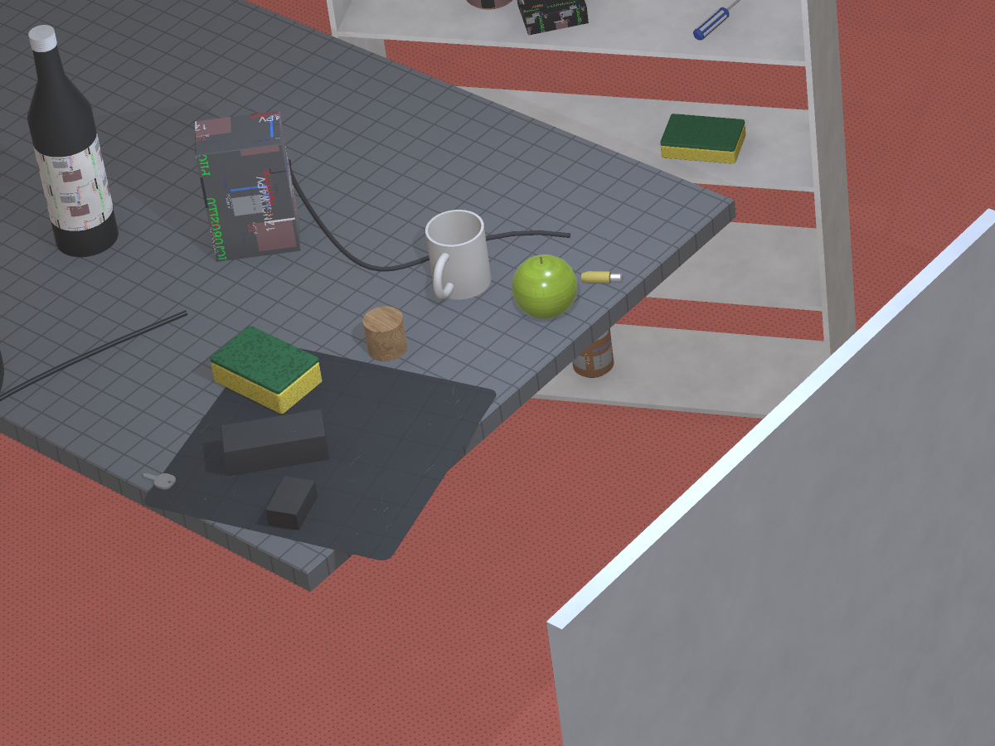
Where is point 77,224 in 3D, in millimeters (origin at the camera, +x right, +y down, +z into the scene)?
(-496, -176, 4560)

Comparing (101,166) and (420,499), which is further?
(101,166)

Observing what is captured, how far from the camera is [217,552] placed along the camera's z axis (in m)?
5.552

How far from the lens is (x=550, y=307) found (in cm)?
437.5

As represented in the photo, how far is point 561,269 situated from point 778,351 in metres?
1.414

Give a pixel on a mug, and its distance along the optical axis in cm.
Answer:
(458, 254), 441.3 cm

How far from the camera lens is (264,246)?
4548 mm

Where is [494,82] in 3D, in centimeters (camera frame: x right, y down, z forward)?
(-0.5, -47.8, 635.3)

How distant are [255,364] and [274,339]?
0.045 metres

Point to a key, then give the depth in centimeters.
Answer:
(162, 480), 426.6 centimeters

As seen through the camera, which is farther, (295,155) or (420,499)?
(295,155)

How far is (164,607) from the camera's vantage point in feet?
17.962

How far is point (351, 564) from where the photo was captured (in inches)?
216.60

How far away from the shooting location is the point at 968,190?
6004 millimetres

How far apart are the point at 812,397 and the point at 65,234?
1.000 meters

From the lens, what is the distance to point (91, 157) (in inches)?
177.78

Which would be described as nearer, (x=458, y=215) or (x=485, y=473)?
(x=458, y=215)

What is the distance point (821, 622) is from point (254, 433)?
66.1cm

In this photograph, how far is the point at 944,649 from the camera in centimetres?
454.6
